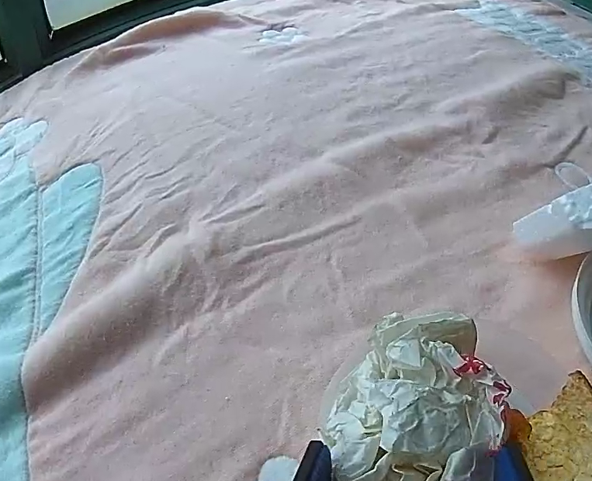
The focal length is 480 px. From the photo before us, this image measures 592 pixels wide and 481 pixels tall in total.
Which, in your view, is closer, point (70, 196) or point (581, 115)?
point (70, 196)

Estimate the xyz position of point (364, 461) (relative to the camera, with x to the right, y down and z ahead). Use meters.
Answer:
(0.016, 0.054, 0.108)

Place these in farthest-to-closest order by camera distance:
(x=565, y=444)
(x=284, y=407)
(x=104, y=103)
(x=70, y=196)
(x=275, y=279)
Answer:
1. (x=104, y=103)
2. (x=70, y=196)
3. (x=275, y=279)
4. (x=284, y=407)
5. (x=565, y=444)

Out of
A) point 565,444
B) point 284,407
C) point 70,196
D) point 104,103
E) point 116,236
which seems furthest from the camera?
point 104,103

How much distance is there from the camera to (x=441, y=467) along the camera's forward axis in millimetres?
104

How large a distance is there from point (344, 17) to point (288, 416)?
37.9 centimetres

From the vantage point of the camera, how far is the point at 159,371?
0.590 feet

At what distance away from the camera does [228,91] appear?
32.6 centimetres

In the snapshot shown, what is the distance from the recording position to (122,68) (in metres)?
0.38

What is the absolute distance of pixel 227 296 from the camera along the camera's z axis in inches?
7.95

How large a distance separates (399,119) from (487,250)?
11.4 cm

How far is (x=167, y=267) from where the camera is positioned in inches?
8.45

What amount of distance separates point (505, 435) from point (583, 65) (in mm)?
398

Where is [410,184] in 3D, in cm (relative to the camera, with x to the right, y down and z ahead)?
(5.8, -3.0, 24.2)

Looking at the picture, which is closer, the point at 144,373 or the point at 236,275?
the point at 144,373

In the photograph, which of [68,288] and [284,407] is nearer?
[284,407]

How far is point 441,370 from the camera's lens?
0.12 m

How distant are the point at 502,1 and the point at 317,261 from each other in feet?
1.50

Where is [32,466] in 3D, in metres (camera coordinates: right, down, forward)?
(-0.111, 0.080, 0.155)

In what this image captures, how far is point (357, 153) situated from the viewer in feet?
0.86

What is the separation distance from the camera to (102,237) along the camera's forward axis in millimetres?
236

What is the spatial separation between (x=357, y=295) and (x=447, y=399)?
0.09m

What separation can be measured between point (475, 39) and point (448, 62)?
0.07m
